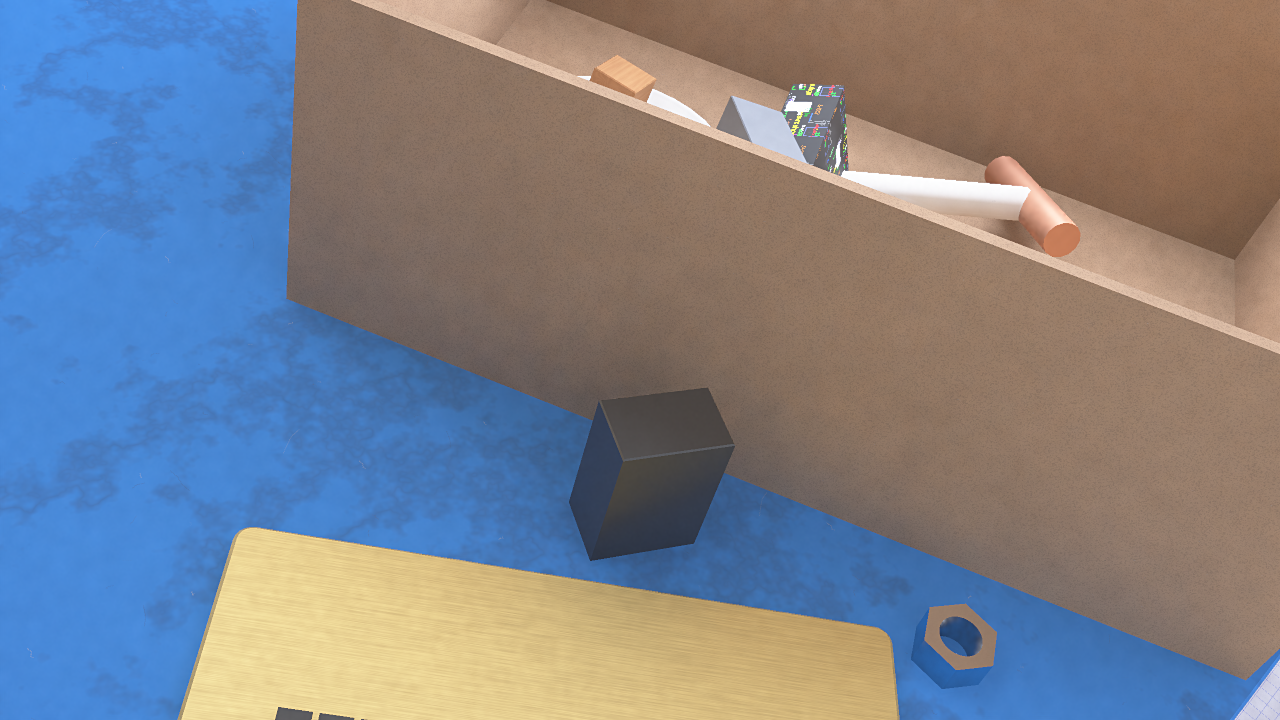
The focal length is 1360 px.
<question>i need the depth for the nut @ (963,633)</question>
<answer>Around 0.741 m.</answer>
<question>How far from the camera would you say the box @ (649,472) is?</question>
<answer>Looks like 0.683 m.</answer>
<question>how far apart the nut @ (963,633) and the box @ (649,472)</question>
<answer>About 0.204 m.</answer>
<question>Determine whether the point at (1141,55) or the point at (260,631) is closer to the camera.</question>
<answer>The point at (260,631) is closest.</answer>
<question>What is the depth value of the point at (1122,443)?</question>
<answer>The point at (1122,443) sits about 0.686 m away.</answer>
<question>Say which is nearer to the lens: the point at (548,61) or the point at (1034,524).</question>
<answer>The point at (1034,524) is nearer.</answer>
<question>From where this photo was taken, how far away is the point at (262,435)?</question>
<answer>Depth: 0.741 m.</answer>
